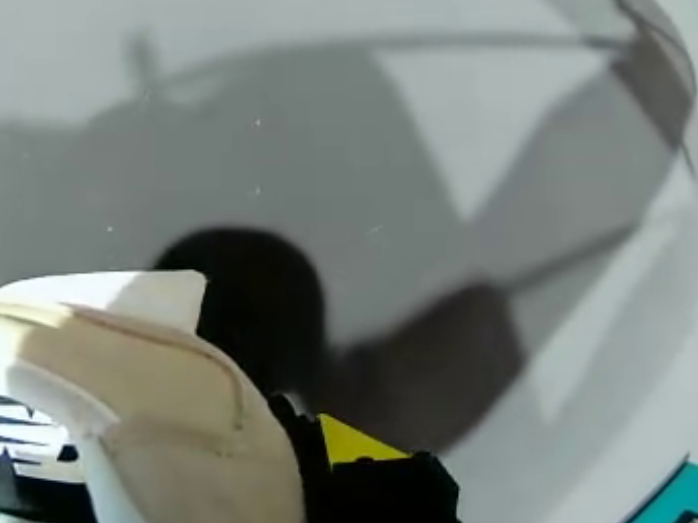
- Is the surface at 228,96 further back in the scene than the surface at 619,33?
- no
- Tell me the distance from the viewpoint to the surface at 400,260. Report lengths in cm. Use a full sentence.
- From the viewpoint of this photo, the surface at 400,260 is 17.7cm away.
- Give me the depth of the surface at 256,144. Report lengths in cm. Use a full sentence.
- Relative to the camera, the surface at 256,144 sits at a depth of 15.4cm.
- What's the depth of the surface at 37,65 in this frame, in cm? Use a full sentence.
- The estimated depth of the surface at 37,65 from the camera is 12.0cm.
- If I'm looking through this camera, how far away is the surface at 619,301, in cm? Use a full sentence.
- The camera is separated from the surface at 619,301 by 23.8cm.
